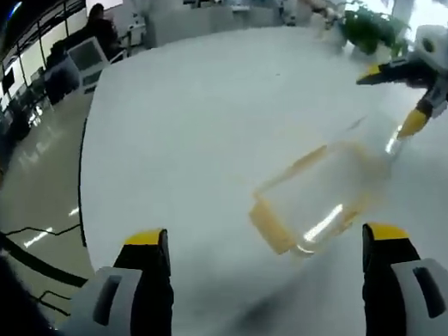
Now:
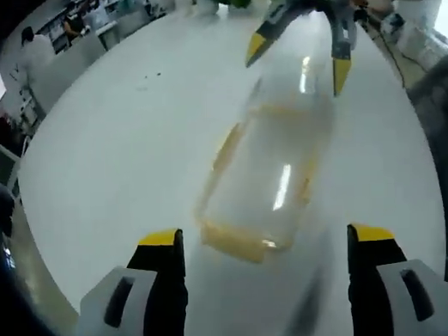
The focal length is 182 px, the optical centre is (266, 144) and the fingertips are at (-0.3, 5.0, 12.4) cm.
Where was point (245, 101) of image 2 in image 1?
[341, 132]
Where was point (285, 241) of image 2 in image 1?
[312, 249]
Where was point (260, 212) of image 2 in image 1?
[307, 217]
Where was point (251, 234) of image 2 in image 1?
[290, 228]
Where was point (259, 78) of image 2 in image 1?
[358, 121]
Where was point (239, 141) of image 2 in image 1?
[321, 158]
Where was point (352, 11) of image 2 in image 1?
out of view
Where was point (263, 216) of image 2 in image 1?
[308, 221]
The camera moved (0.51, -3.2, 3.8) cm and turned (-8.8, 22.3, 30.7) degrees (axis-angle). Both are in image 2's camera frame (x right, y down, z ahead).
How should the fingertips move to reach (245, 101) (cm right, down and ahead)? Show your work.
Same point in image 1: (341, 132)
Lens distortion: too large to triangulate
Estimated depth ≈ 28.5 cm
Right of the camera = (x − centre x) × depth ÷ focal length = (245 − 266) × 28.5 ÷ 182 = -3.3 cm
Down from the camera = (y − centre y) × depth ÷ focal length = (101 − 144) × 28.5 ÷ 182 = -6.7 cm
Offset = (right, down, depth) − fingertips = (-3.3, -6.7, 28.5) − (-0.3, 5.0, 12.4) = (-3.0, -11.7, 16.1) cm
Is that point where the fingertips would close? no
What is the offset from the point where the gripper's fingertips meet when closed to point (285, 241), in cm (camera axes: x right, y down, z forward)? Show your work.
Same point in image 1: (312, 249)
Lens distortion: significant, but it mostly cancels in the depth
Corrected for the turn = (312, 249) rotated by (8.8, -22.3, -30.7) degrees = (277, 195)
Shift in y = 195 − 241 = -46 px
Pixels from centre = 195 − 144 = 51 px
Depth = (focal length × move down − pixels from centre × move ahead) ÷ shift = (182 × (-3.2) − 51 × 3.8) ÷ (-46) = (-582.4 − 193.8) ÷ (-46) = -776.2 ÷ (-46) = 16.9 cm
Right of the camera ≈ 2.0 cm
Down from the camera ≈ 10.1 cm
Offset = (right, down, depth) − fingertips = (2.0, 10.1, 16.9) − (-0.3, 5.0, 12.4) = (2.3, 5.1, 4.5) cm
Is that point where the fingertips would close? no
